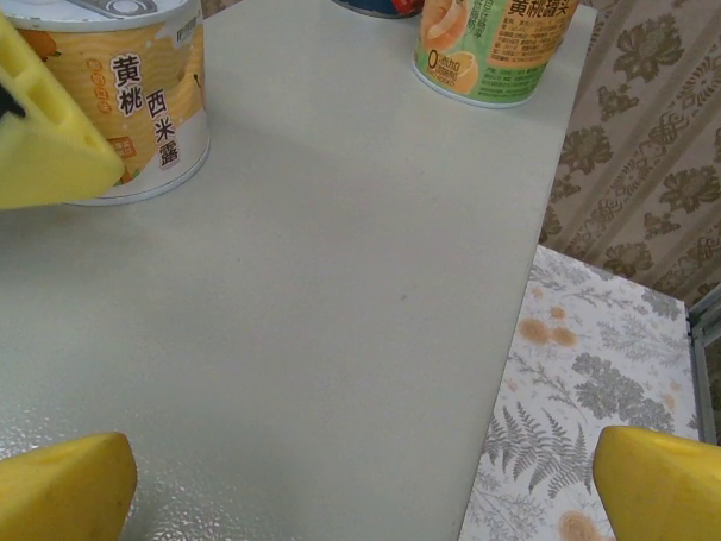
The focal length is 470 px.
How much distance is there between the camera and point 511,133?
23.6cm

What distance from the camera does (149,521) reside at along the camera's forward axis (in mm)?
101

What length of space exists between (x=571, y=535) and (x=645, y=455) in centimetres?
46.5

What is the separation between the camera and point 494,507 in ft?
1.49

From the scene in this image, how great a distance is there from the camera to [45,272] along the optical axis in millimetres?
138

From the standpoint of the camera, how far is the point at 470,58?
23.3cm

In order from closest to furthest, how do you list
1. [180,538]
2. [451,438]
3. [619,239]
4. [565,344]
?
[180,538] < [451,438] < [565,344] < [619,239]

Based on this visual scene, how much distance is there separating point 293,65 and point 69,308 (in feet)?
0.56

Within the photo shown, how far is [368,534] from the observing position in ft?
0.35

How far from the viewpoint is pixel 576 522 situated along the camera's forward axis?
458 mm

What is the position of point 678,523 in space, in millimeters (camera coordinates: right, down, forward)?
(49, 39, 71)

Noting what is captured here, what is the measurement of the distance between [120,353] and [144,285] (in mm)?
24

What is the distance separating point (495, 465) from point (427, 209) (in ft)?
1.28

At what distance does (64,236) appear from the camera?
148 millimetres

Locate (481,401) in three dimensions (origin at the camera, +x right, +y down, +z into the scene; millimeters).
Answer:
(35, 38, 134)

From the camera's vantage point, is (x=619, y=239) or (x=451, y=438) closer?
(x=451, y=438)

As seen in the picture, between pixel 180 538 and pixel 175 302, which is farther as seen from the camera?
pixel 175 302

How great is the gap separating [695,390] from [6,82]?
740 mm

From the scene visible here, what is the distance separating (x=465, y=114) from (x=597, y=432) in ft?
1.47

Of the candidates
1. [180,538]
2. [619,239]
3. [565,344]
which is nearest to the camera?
[180,538]

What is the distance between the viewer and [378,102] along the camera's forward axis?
23.4 cm

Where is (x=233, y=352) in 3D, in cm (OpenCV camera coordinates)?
(-3.6, 2.3, 13.2)

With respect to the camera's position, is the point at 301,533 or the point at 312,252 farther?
the point at 312,252
